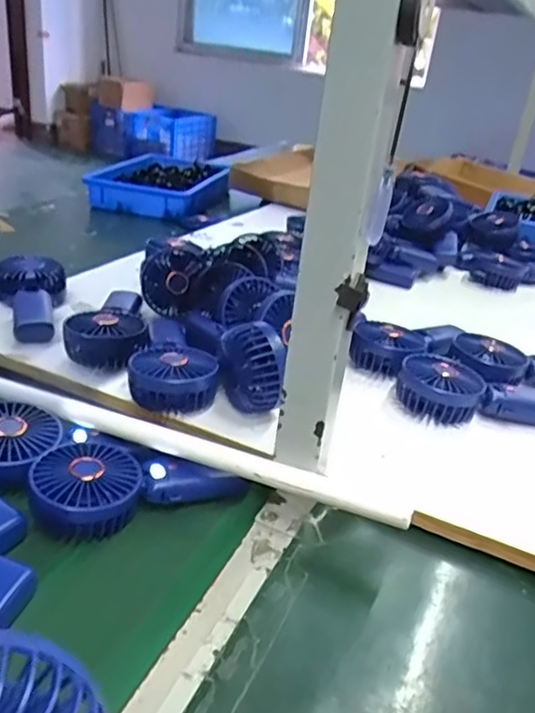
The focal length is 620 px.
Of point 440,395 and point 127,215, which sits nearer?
point 440,395

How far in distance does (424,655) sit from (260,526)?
0.160 meters

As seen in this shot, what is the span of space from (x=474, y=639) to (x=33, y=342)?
0.517m

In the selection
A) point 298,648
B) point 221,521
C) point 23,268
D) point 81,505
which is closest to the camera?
point 298,648

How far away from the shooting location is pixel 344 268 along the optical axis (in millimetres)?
415

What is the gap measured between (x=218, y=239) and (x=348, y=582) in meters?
0.757

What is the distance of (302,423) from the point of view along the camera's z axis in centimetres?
47.9

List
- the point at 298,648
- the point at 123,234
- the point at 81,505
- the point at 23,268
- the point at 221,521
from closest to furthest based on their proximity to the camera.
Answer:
the point at 298,648
the point at 81,505
the point at 221,521
the point at 23,268
the point at 123,234

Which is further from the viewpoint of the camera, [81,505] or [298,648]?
[81,505]

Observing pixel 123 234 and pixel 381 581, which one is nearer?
pixel 381 581

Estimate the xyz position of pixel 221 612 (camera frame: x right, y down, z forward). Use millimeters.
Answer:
(-32, 179, 429)

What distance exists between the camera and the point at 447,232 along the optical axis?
105.4 cm

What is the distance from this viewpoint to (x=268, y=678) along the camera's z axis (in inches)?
14.96

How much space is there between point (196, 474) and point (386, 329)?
12.17 inches

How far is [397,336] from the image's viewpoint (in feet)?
2.323

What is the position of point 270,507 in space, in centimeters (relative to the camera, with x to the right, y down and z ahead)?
(0.3, 12.8, 52.1)

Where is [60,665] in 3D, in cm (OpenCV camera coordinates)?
(-7.3, 10.9, 21.5)

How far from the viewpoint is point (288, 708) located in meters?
0.367

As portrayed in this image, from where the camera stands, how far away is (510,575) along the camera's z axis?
0.486 meters

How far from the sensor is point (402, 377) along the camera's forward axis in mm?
649

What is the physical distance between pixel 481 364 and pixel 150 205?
794mm

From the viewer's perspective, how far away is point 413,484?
0.529 meters

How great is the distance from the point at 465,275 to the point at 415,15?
753 millimetres
